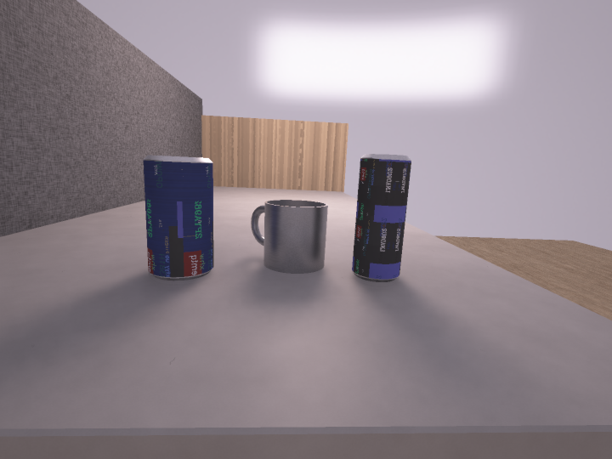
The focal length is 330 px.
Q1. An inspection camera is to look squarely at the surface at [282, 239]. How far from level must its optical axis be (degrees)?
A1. 0

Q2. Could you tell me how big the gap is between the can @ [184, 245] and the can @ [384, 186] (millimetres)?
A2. 155

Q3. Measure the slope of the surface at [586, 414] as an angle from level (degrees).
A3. 0

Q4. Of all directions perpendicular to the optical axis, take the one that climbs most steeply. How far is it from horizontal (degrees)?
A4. 79

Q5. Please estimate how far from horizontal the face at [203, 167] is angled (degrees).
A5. 90

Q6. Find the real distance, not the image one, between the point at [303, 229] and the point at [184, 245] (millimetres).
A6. 122

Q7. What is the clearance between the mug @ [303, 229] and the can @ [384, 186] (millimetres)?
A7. 35

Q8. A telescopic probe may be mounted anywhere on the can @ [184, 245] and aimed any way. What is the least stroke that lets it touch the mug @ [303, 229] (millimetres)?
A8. 58

